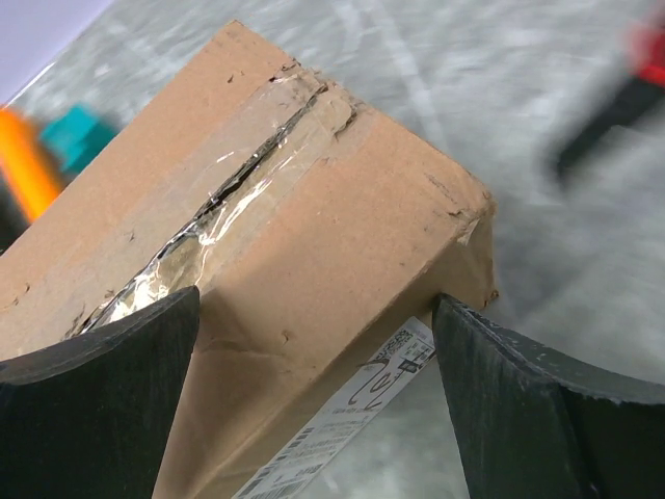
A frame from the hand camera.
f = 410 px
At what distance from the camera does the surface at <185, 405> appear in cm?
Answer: Approximately 14 centimetres.
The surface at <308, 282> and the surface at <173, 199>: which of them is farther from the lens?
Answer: That's the surface at <173, 199>.
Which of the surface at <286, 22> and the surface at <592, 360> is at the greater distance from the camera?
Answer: The surface at <286, 22> sits farther back.
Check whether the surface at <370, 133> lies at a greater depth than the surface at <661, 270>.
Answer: No
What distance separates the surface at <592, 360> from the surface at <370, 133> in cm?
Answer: ~15 centimetres
